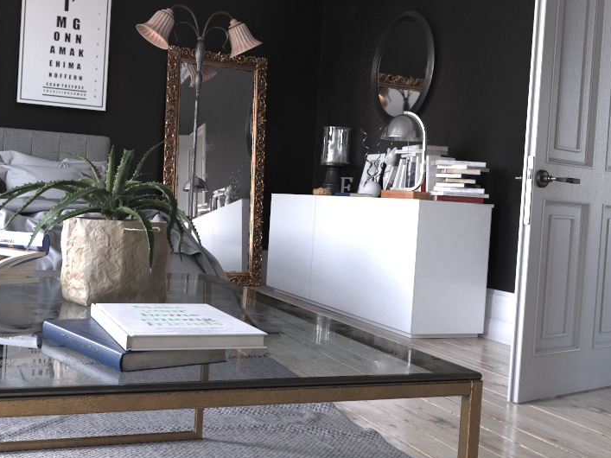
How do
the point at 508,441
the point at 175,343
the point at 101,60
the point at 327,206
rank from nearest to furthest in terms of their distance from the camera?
the point at 175,343
the point at 508,441
the point at 327,206
the point at 101,60

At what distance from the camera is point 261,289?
23.0ft

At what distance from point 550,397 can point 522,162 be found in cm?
183

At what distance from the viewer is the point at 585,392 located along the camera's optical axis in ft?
12.2

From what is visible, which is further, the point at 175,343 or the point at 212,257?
the point at 212,257

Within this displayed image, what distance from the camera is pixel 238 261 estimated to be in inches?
285

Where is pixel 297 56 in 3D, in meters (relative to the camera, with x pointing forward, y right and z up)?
(7.58, -0.08, 1.71)

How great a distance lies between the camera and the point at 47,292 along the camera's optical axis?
6.05ft

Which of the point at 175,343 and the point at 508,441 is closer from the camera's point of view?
the point at 175,343

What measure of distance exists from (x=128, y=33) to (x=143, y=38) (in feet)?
0.49

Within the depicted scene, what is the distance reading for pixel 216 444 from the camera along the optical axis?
99.6 inches

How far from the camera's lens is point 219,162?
23.5 ft

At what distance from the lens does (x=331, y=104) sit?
7.41 meters

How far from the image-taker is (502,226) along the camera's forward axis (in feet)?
16.7

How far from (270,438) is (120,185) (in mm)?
1291

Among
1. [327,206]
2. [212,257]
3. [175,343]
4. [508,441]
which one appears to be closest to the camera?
[175,343]

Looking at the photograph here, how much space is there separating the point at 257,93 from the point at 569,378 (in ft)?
14.8

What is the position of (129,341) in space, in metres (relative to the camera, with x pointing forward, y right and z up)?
(1.10, -0.26, -0.16)

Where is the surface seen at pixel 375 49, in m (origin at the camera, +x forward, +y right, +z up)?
(6.69, 0.61, 1.56)

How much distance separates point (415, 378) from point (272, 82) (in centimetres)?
651

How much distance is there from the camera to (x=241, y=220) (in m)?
7.26

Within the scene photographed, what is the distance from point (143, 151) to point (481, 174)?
319cm

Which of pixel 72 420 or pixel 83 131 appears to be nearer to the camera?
pixel 72 420
